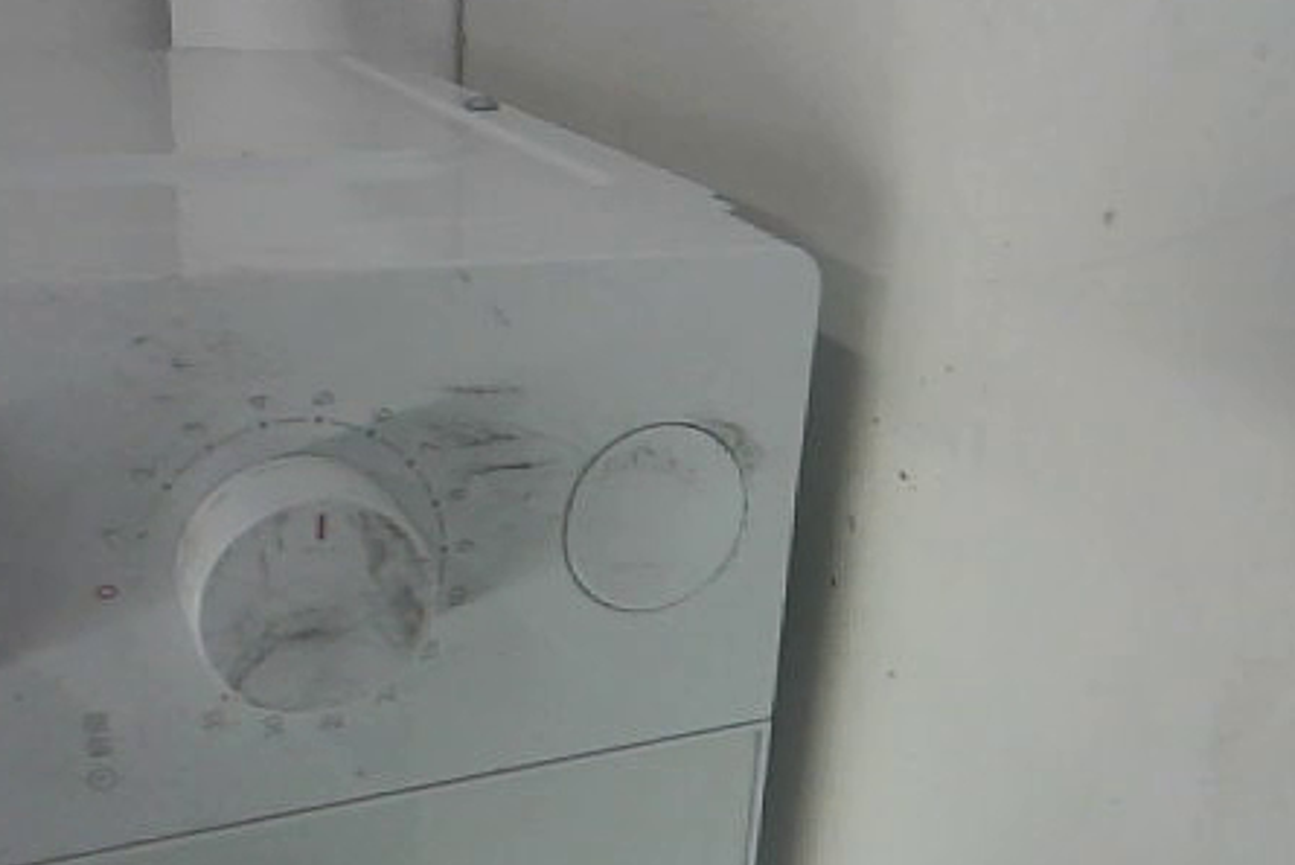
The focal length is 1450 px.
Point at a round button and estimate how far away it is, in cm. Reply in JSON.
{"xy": [656, 511], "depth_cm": 25.4}
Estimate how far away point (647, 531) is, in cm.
25.5
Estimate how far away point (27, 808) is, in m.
0.230
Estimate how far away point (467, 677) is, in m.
0.253
